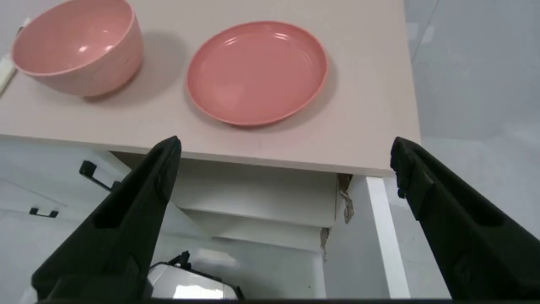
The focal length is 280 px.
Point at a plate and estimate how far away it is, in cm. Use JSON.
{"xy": [257, 71], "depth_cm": 35.7}
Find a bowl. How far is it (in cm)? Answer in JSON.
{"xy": [78, 50], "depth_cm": 38.1}
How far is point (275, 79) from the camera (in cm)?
34.8
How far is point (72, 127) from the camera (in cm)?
34.8
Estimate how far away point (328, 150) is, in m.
0.29
